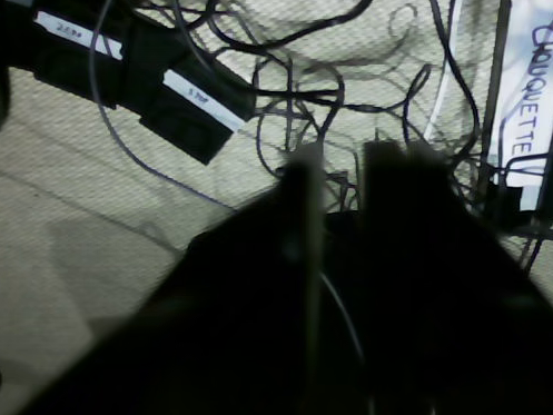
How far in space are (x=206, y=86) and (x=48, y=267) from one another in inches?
17.36

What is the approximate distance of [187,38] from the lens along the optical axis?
0.630 m

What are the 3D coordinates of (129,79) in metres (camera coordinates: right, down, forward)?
(-0.150, -0.134, 0.666)

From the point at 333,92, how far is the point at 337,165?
96mm

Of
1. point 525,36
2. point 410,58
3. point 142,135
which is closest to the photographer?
point 525,36

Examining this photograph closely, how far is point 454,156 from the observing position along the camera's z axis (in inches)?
26.88

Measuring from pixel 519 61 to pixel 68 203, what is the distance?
0.612m

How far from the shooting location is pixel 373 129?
2.278 ft

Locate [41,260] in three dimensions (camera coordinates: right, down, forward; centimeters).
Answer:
(-33.6, 7.9, 93.5)

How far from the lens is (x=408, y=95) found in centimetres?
65.6

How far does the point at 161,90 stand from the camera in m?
0.665

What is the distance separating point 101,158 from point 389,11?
16.31 inches

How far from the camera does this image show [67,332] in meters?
1.017

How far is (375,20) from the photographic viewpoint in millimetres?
619

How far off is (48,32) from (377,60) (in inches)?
13.42

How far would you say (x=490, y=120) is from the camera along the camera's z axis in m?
0.593

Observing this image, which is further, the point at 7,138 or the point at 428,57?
the point at 7,138

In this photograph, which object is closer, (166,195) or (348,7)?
(348,7)

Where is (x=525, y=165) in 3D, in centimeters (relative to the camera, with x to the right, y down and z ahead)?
(26.3, -4.5, 60.6)

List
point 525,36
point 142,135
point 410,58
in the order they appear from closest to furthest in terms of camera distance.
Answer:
point 525,36
point 410,58
point 142,135

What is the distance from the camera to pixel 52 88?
30.19 inches

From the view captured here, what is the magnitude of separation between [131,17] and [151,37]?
26 mm

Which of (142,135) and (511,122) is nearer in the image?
(511,122)
